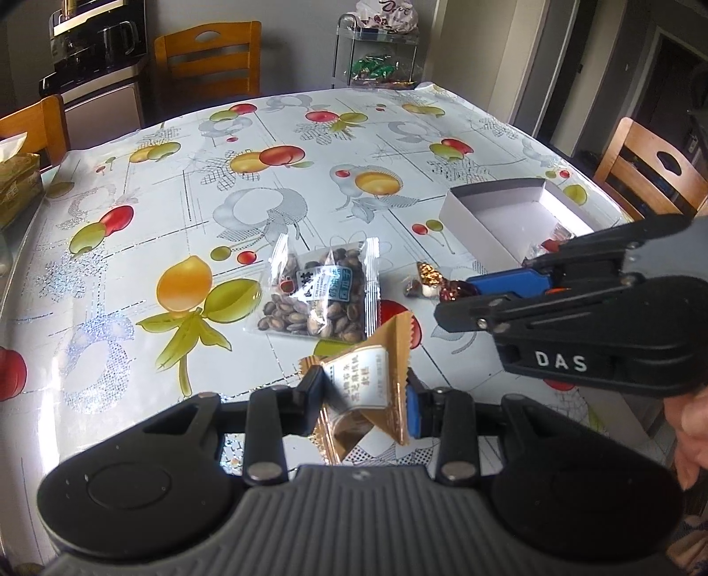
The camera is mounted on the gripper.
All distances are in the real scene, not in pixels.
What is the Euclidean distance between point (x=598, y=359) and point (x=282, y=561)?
From point (x=598, y=359) to point (x=282, y=561) it is 96 millimeters.
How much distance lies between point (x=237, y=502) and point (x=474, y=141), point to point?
As the crow flies, point (x=237, y=502) to point (x=474, y=141) is 595 millimeters.
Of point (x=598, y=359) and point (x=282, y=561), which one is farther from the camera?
Of point (x=282, y=561) and point (x=598, y=359), the camera is farther from point (x=598, y=359).
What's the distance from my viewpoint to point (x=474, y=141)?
The depth of point (x=474, y=141) is 506 millimeters.
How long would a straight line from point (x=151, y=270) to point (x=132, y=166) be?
The distance of point (x=151, y=270) from point (x=132, y=166) is about 246 millimeters.
